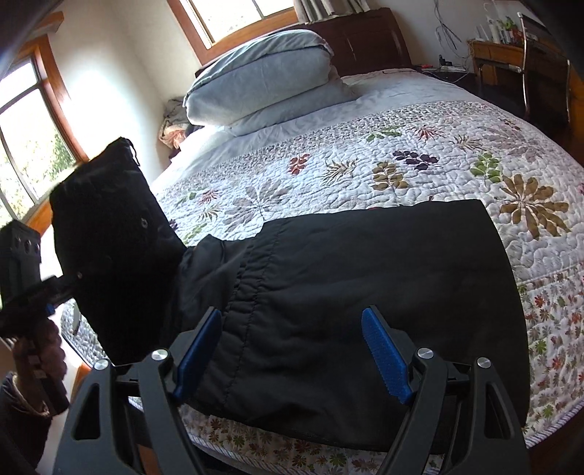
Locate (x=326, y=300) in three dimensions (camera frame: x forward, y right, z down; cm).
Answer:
(16.3, 2.6, 3.8)

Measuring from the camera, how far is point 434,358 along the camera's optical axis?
2.47 inches

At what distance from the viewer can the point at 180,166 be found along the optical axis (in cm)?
111.5

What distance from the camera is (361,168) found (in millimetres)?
393

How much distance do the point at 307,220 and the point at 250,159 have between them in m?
0.596

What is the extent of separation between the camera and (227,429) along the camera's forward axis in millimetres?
175

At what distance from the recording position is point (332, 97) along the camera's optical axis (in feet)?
2.687

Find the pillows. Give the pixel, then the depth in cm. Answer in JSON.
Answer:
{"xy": [262, 91], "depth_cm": 80.9}

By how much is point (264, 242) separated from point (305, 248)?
0.175ft

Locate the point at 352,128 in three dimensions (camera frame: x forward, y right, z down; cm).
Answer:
(58.1, 17.8, -35.7)

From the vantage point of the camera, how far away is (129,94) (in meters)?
1.354

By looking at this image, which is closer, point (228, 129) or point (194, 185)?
point (194, 185)

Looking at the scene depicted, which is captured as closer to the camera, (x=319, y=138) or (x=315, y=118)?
(x=319, y=138)

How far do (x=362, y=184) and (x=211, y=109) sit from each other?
2.970 ft

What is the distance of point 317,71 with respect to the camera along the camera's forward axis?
0.725 m

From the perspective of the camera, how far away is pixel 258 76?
76.8 cm

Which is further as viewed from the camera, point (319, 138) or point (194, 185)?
point (194, 185)

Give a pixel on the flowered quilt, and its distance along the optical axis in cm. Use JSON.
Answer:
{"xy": [401, 160], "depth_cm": 35.3}

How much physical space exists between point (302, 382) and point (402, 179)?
323mm
